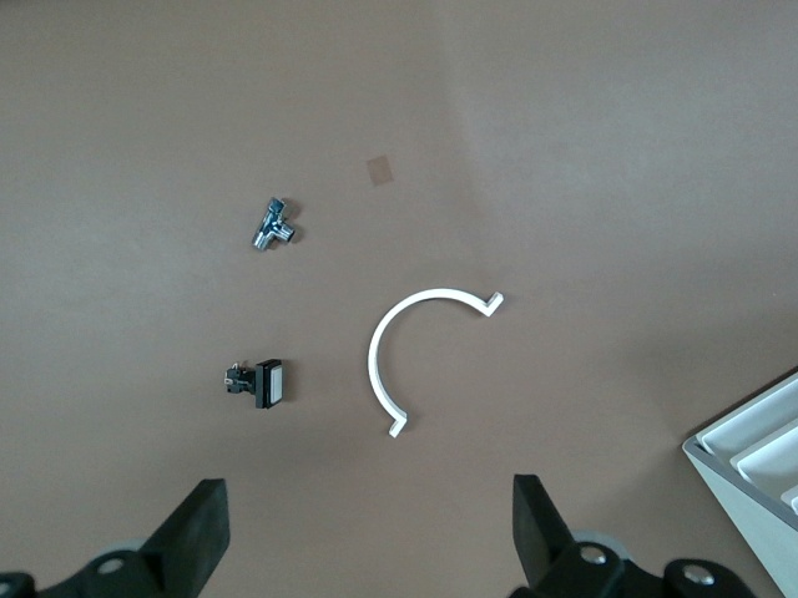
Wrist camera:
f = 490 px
### Should the jaws be shifted right to match up with the thin curved white plastic strip seen at (486, 308)?
Yes.

### Quick check: fingertips to the thin curved white plastic strip seen at (486, 308), along the approach axis, how far? (Unit: cm) Roughly is fine. Spell it out.
Thirty-six centimetres.

